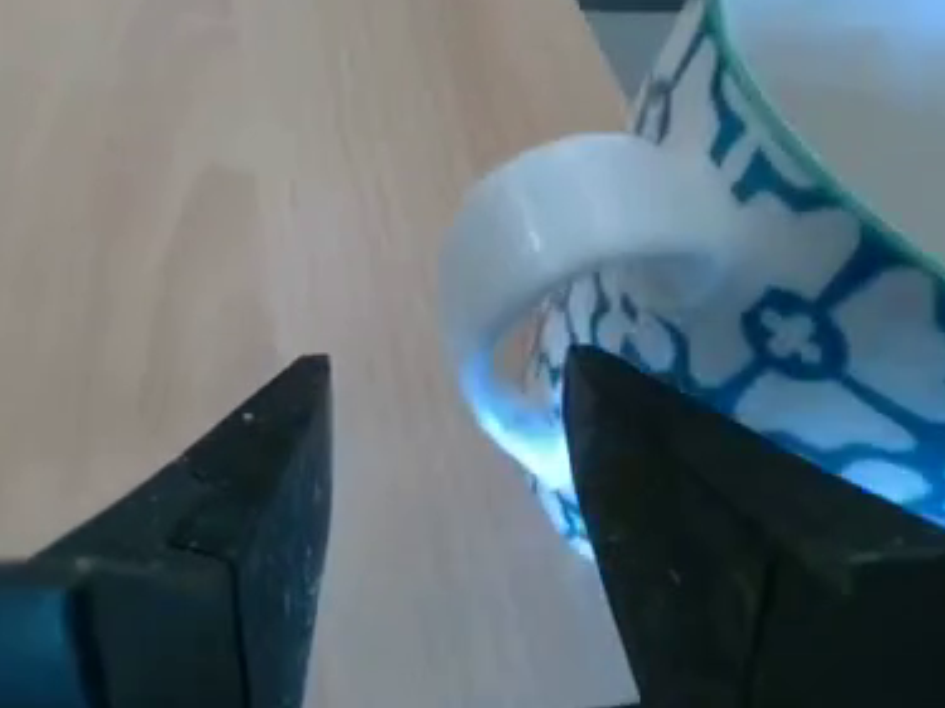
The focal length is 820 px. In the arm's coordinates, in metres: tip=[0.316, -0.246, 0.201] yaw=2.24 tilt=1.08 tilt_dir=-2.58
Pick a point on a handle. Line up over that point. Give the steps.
Handle: at (601, 200)
Where the gripper would land: (350, 572)
Error right in the picture ≈ 0.014 m
Error up in the picture ≈ 0.012 m
Picture right, in the arm's axes = (cos(yaw), sin(yaw)) = (cos(2.24), sin(2.24)) = (-0.620, 0.784)
Picture up, in the arm's axes = (-sin(yaw), cos(yaw)) = (-0.784, -0.620)
Move = error right · picture right + error up · picture up = 0.014 · (-0.620, 0.784) + 0.012 · (-0.784, -0.620) = (-0.018, 0.004) m
Goal = tip + move = (0.316, -0.246) + (-0.018, 0.004) = (0.298, -0.242) m
Length of the move = √((-0.018)² + 0.004²) = 0.018 m
Already lined up (within 0.02 m)? 0.018 < 0.02, so yes
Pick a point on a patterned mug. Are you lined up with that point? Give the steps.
Patterned mug: at (853, 248)
Where the gripper would land: (350, 572)
Error right in the picture ≈ 0.033 m
Error up in the picture ≈ -0.002 m
Picture right, in the arm's axes = (cos(yaw), sin(yaw)) = (cos(2.24), sin(2.24)) = (-0.620, 0.784)
Picture up, in the arm's axes = (-sin(yaw), cos(yaw)) = (-0.784, -0.620)
Move = error right · picture right + error up · picture up = 0.033 · (-0.620, 0.784) + (-0.002) · (-0.784, -0.620) = (-0.019, 0.027) m
Goal = tip + move = (0.316, -0.246) + (-0.019, 0.027) = (0.297, -0.219) m
Length of the move = √((-0.019)² + 0.027²) = 0.033 m
Lined up (within 0.02 m)? 0.033 ≥ 0.02, so no
